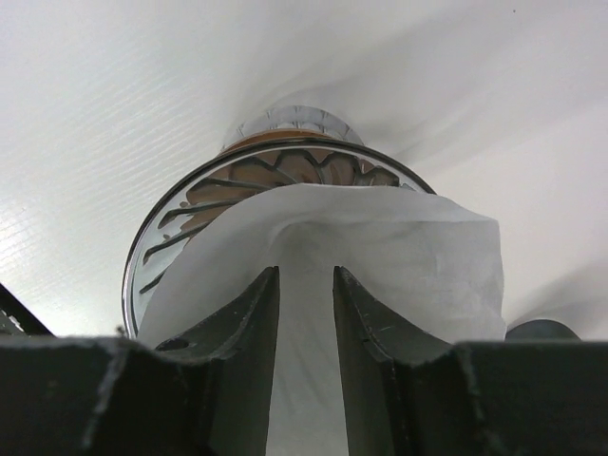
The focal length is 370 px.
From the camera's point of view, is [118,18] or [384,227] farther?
[118,18]

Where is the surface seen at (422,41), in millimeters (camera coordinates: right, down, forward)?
(76, -126, 245)

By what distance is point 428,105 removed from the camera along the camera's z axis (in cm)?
26.1

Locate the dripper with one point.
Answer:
[166, 223]

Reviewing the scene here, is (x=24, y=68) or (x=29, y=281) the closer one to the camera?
(x=24, y=68)

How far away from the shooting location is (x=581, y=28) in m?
0.254

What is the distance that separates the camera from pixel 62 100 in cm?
23.0

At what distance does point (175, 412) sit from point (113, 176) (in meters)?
0.245

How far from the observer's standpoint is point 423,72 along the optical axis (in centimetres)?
25.2

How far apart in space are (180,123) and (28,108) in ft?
0.300

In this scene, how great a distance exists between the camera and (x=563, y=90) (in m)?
0.269

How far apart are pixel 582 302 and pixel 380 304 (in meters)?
0.349

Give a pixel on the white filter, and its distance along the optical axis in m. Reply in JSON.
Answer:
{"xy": [408, 256], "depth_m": 0.128}

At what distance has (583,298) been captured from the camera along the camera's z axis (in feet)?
1.138

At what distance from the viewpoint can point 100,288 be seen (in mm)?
280

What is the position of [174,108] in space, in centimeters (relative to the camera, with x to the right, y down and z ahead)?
(-8.7, -7.9, 24.1)

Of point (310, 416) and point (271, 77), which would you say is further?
point (271, 77)

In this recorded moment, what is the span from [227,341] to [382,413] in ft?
0.110

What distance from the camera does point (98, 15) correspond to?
217mm
